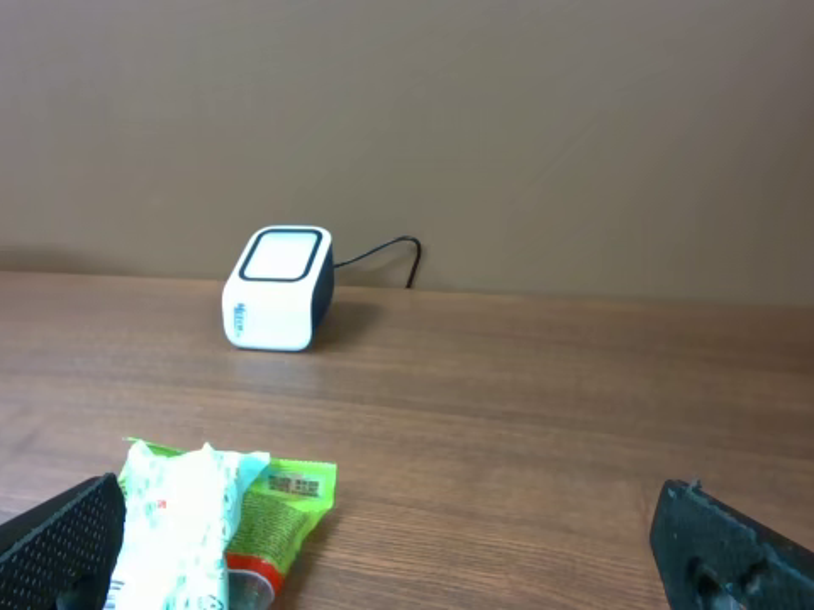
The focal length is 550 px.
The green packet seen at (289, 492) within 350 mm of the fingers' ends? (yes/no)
yes
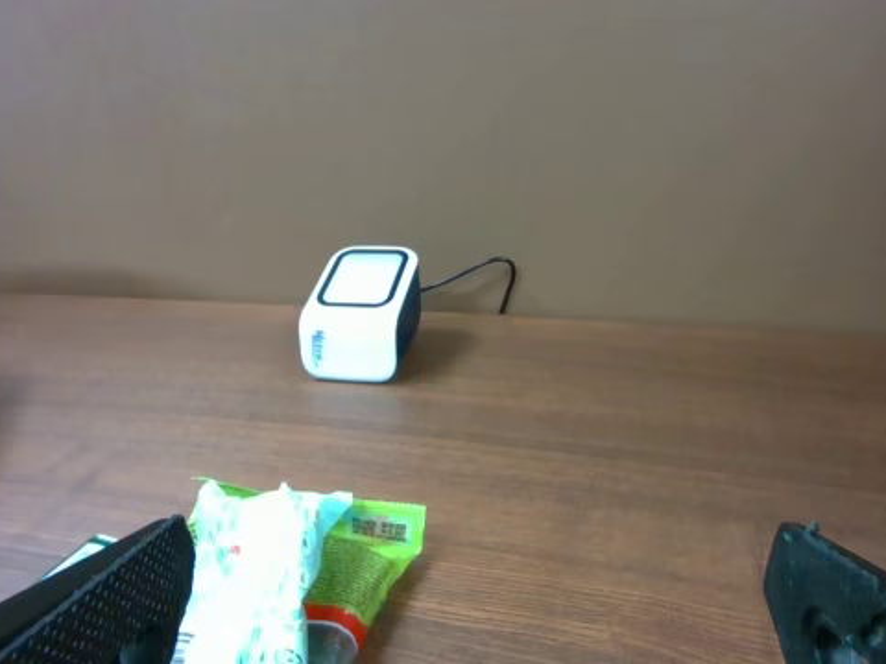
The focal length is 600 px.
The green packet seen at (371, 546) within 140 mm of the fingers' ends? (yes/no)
no
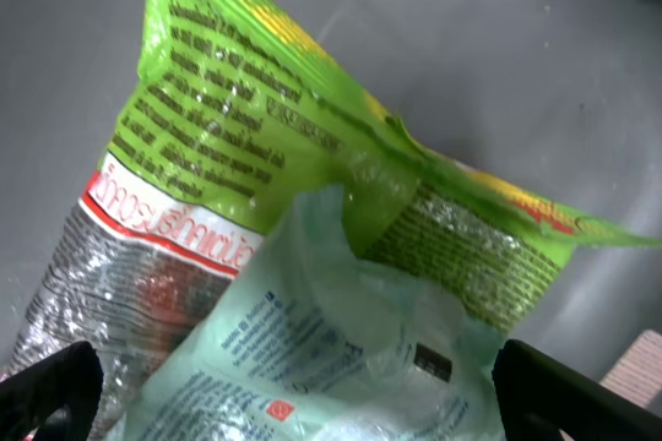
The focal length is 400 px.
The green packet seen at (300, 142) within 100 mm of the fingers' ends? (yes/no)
yes
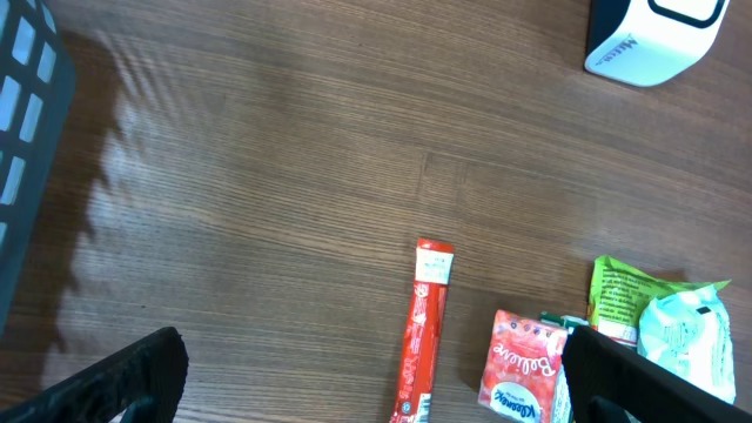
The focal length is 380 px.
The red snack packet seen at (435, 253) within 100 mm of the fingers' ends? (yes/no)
no
